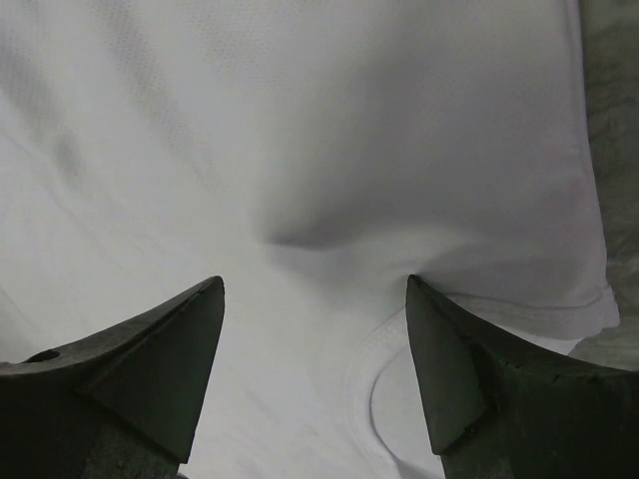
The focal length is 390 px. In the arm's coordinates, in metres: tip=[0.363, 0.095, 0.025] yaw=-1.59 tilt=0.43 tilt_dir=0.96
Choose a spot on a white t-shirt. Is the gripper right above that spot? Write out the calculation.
White t-shirt: at (314, 154)
Going straight down, the gripper lands at: (323, 268)
Gap right in the picture ≈ -0.001 m
Gap up in the picture ≈ 0.049 m
Picture right, in the arm's axes = (cos(yaw), sin(yaw)) = (cos(-1.59), sin(-1.59)) = (-0.019, -1.000)
Picture up, in the arm's axes = (-sin(yaw), cos(yaw)) = (1.000, -0.019)
Move = gap right × picture right + gap up × picture up = -0.001 × (-0.019, -1.000) + 0.049 × (1.000, -0.019) = (0.049, 0.000) m
New position = tip + move = (0.363, 0.095) + (0.049, 0.000) = (0.412, 0.095) m
Distance to move = √(0.049² + 0.000²) = 0.049 m
Lined up (within 0.02 m)? 0.049 ≥ 0.02, so no
